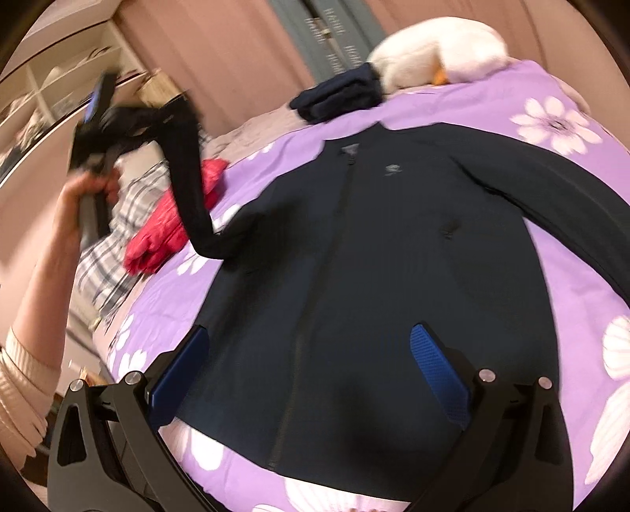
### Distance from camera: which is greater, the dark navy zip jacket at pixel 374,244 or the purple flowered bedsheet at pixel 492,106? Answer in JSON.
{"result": "purple flowered bedsheet"}

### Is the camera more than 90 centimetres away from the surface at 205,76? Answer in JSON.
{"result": true}

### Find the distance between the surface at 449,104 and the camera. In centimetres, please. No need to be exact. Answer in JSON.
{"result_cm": 46}

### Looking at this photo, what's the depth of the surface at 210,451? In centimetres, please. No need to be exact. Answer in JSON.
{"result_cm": 21}

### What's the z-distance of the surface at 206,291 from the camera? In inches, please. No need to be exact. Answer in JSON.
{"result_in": 19}

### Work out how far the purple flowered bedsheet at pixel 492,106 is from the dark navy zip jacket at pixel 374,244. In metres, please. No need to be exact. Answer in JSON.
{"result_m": 0.52}

